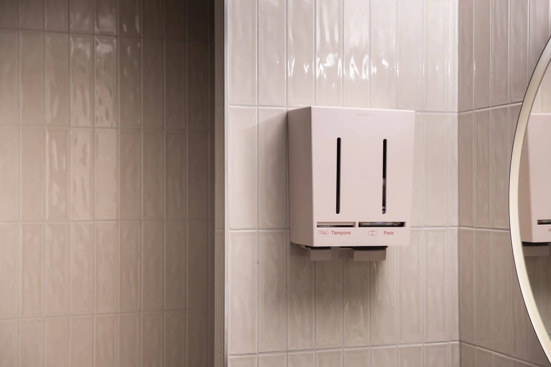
Question: How far does the camera sit from the surface at (17, 198), in feet?
Answer: 7.1 ft.

Question: What distance is there between the vertical slot on dispenser @ (338, 175) and the white wall-mounted dispenser @ (350, 179), in feet?
Answer: 0.1 ft.

Question: How much is the distance from the glossy ceramic tile @ (271, 168) to the vertical rectangular tile @ (243, 168), in feet?
Answer: 0.2 ft.

Question: Is the gap between the camera and the vertical slot on dispenser @ (338, 175) smaller than 9 ft?
Answer: Yes.

Question: How far are the surface at (232, 195) and the surface at (145, 205) from each other, in feet?
Answer: 1.8 ft.

Question: What's the depth of the glossy ceramic tile @ (271, 168) in this frame, in feet?
Answer: 6.0 ft.

